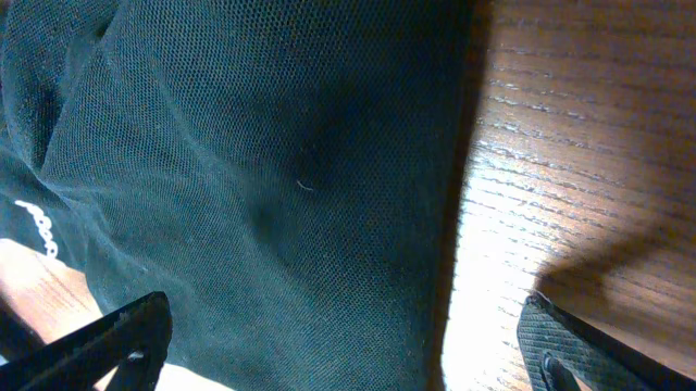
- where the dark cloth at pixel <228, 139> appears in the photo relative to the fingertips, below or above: Above.
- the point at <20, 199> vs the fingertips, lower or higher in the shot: Higher.
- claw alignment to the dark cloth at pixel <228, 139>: Left: 31 mm, up: 45 mm.
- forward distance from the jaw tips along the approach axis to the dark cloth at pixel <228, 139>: 20 mm.
